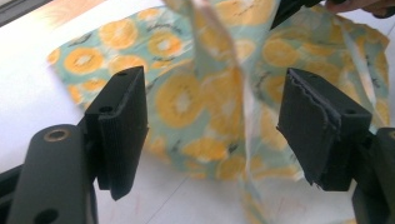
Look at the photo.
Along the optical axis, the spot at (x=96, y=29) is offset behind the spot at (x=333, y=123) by 0.283m.
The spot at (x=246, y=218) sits 0.250m from the camera.
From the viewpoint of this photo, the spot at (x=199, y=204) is 0.256m away.
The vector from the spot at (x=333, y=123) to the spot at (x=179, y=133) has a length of 0.180m.
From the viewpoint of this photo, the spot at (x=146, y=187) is 0.266m away.
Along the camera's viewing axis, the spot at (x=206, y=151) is 0.252m out.
